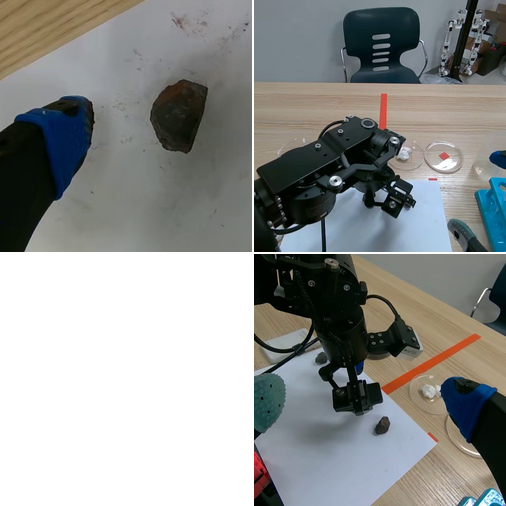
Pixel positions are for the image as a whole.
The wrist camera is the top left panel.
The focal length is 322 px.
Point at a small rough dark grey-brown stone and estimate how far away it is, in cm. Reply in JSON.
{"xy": [178, 116], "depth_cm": 11.3}
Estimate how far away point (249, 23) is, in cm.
11.1
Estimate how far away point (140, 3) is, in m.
0.113
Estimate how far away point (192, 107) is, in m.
0.113
